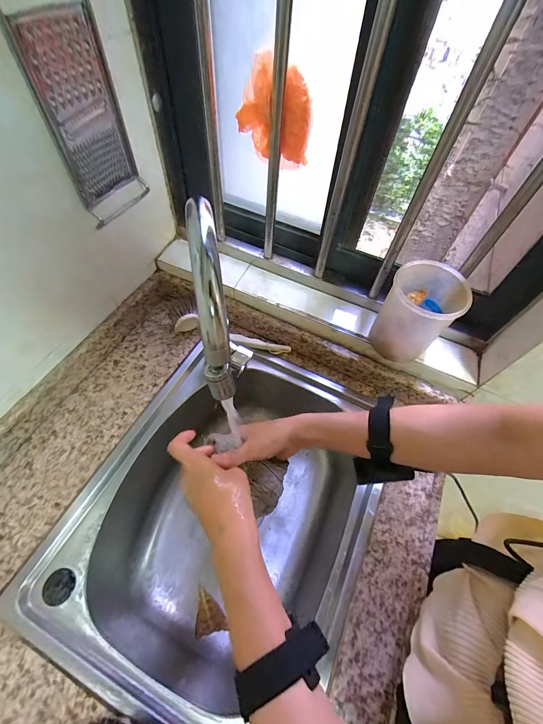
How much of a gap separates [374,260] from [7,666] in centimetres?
70.9

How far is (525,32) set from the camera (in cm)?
28.9

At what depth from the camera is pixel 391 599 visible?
390 mm

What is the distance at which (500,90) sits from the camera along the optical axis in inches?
12.48

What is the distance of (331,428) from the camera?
364 millimetres

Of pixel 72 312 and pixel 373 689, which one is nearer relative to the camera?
pixel 373 689

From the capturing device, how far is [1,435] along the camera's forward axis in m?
0.425

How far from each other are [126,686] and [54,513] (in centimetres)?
21.8

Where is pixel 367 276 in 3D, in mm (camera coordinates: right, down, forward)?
(169, -152, 537)

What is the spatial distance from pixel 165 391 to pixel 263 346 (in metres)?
0.189

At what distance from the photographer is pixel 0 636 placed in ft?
1.142

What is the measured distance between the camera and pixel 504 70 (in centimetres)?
30.8

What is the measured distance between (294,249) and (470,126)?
294 millimetres

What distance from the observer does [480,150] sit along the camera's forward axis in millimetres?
356

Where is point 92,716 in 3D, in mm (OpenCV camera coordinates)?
(-187, 370, 318)

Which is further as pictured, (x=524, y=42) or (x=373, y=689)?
(x=373, y=689)

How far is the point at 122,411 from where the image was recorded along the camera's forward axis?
0.497m

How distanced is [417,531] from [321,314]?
361 millimetres

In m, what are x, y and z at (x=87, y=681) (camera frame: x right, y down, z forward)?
(-0.201, 0.351, 0.334)

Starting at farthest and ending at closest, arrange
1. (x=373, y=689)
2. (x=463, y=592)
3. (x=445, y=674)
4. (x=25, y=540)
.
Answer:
(x=25, y=540)
(x=373, y=689)
(x=463, y=592)
(x=445, y=674)

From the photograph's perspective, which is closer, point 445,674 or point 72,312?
point 445,674

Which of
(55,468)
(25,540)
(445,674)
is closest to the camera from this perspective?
(445,674)

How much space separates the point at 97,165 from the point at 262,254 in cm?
27.6
